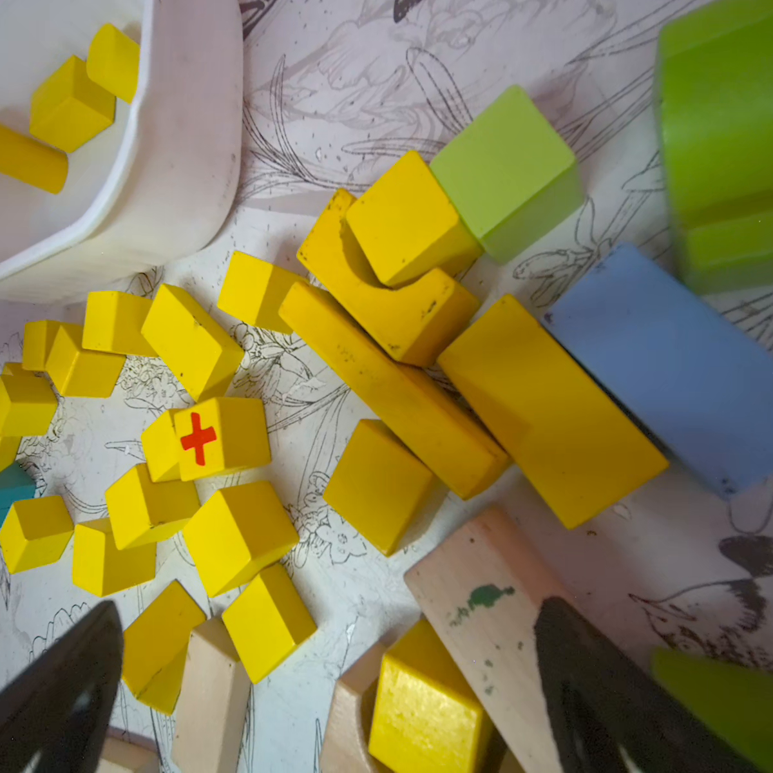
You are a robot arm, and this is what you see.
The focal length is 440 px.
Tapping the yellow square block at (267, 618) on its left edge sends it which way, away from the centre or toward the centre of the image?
Toward the centre
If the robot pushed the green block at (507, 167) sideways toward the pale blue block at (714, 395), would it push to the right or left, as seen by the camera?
Right
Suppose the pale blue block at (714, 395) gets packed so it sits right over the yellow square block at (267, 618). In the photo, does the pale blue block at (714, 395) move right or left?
Left
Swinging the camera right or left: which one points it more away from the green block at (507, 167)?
Left
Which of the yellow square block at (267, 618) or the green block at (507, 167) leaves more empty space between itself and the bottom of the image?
The green block
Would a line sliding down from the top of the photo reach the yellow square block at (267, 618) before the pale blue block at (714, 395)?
No
